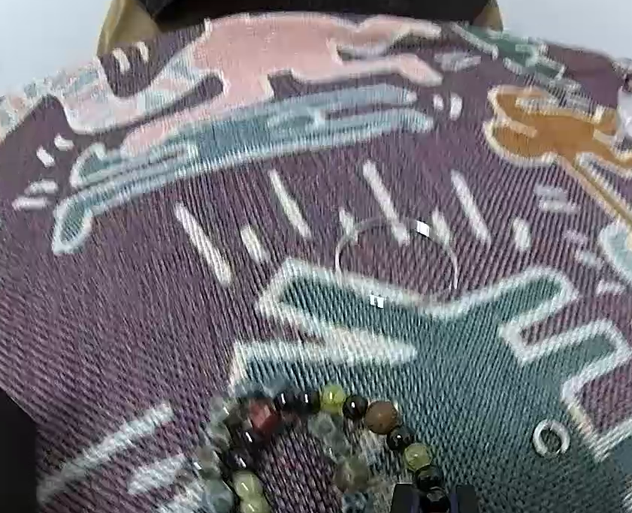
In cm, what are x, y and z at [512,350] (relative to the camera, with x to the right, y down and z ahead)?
(7.2, 3.3, 15.6)

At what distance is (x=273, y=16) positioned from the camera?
352 mm

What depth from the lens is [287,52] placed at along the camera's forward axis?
1.133 feet

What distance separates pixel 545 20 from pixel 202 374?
1198 mm

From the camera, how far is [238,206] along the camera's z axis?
21.4 cm

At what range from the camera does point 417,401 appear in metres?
0.142

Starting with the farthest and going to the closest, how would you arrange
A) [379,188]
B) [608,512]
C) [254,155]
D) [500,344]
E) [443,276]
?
[254,155] > [379,188] > [443,276] > [500,344] > [608,512]

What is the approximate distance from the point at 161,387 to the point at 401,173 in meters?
0.154

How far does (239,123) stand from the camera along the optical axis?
0.272 meters

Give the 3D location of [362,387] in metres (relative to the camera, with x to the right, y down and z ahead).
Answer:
(0.015, 0.043, 0.146)

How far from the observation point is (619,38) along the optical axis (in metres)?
0.783

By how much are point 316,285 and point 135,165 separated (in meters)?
0.139

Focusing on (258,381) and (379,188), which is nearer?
(258,381)

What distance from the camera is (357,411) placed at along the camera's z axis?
130 millimetres

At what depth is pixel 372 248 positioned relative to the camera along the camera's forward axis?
193mm

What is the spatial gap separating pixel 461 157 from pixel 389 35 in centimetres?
18.5

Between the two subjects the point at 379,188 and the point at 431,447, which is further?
the point at 379,188

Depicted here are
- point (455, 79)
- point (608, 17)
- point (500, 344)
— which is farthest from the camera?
point (608, 17)

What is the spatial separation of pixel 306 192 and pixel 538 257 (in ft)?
0.366

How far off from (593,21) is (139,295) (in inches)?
43.34

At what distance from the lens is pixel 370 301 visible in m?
0.172

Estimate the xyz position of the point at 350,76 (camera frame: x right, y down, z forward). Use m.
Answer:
(0.018, -0.133, 0.325)

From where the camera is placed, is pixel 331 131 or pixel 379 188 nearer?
pixel 379 188
